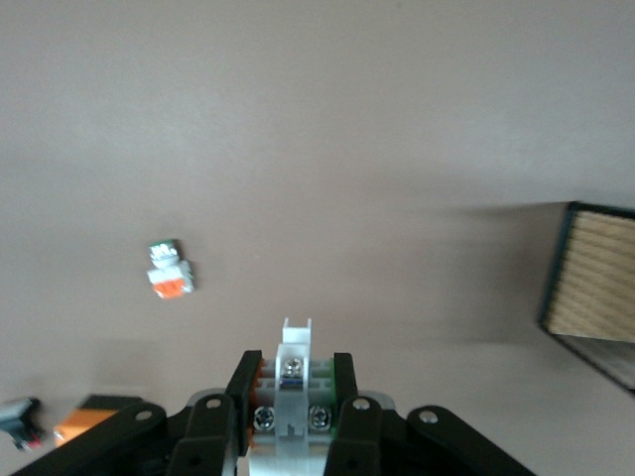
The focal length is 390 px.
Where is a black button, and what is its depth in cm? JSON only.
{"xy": [20, 417], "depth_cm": 47.2}
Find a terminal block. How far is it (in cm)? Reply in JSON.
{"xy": [295, 381], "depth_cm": 12.6}
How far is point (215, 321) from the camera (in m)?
0.475
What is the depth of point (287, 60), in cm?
40.9
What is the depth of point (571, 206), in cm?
44.0
